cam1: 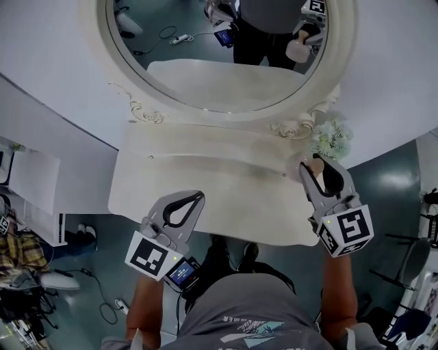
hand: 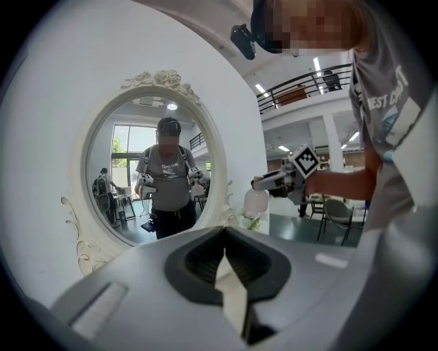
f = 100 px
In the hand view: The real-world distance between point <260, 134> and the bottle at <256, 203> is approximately 827 millimetres.
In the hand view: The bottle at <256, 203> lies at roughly 310 millimetres from the camera.
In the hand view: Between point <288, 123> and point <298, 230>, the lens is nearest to point <298, 230>.
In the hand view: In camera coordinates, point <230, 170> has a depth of 526 millimetres.
